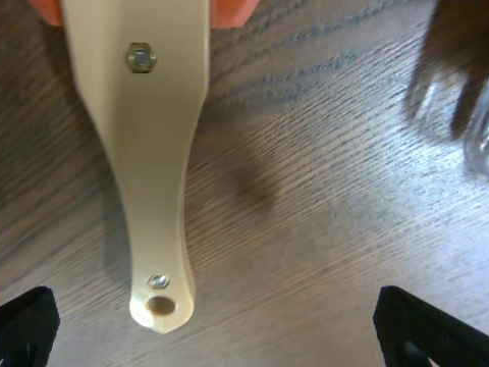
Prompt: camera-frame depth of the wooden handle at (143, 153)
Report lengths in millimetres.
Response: ~96 mm.

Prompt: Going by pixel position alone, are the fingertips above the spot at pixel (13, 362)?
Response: Yes.

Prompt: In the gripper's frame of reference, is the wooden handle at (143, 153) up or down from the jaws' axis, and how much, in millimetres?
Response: Up by 39 mm.

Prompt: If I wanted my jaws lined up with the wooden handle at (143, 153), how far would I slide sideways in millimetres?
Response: Left by 20 mm.

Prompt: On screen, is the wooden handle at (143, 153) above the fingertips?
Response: Yes.

